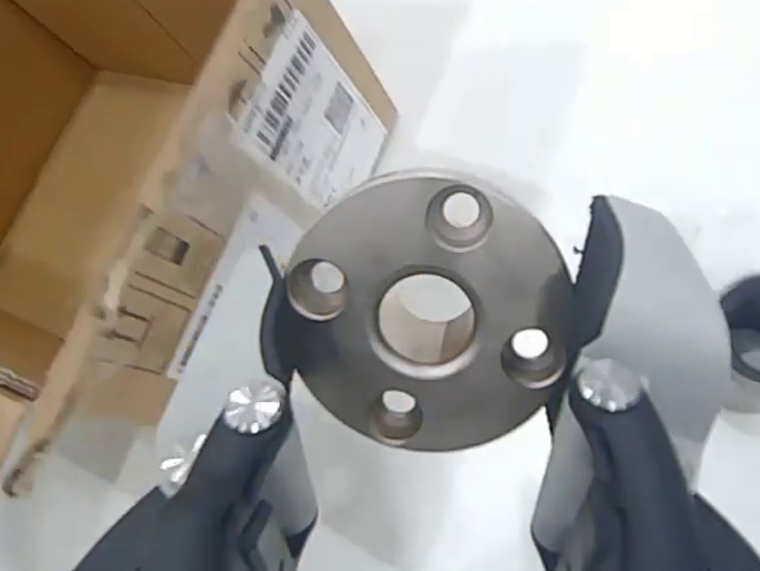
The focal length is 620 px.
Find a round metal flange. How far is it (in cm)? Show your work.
Position in the image: (445, 361)
Edges: (419, 449), (435, 172)
Size in the image = sqrt((435 - 419)^2 + (449 - 172)^2) = 277 px
Actual size ≈ 5.5 cm
Distance from the camera = focal length * actual size / size in the image = 620 * 5.5 / 277 = 12.3 cm
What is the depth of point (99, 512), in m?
0.389
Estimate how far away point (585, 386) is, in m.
0.088
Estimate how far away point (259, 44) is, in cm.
26.6
